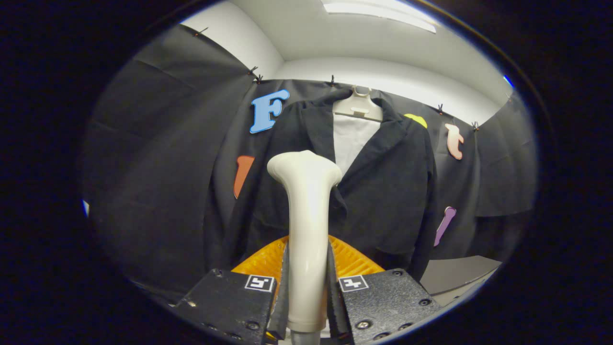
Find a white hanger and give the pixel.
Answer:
[357,106]

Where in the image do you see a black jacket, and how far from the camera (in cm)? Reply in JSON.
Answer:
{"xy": [383, 192], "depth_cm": 25.8}

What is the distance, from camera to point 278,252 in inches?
4.17

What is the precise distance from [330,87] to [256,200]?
977 mm

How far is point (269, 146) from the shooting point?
0.334 metres

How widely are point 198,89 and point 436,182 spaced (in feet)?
3.370

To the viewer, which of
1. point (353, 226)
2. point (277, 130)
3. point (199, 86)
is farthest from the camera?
point (199, 86)

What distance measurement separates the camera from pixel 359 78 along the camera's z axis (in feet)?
3.889

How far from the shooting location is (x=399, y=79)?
105.7 centimetres

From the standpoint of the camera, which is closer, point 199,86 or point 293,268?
point 293,268

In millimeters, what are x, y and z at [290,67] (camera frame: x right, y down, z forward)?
(-259, -1589, 1507)

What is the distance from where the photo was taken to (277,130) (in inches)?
13.50

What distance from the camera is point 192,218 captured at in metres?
0.577

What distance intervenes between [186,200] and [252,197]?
1.775 ft

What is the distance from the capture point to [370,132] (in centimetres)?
30.6

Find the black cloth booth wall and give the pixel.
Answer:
(163, 157)

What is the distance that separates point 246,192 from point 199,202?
1.827ft

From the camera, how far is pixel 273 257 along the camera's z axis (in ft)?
0.319

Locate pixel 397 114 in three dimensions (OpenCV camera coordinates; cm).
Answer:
(21.3, -17.0, 30.9)

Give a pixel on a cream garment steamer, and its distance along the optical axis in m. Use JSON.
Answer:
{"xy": [307, 225], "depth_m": 0.118}

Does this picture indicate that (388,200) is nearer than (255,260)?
No
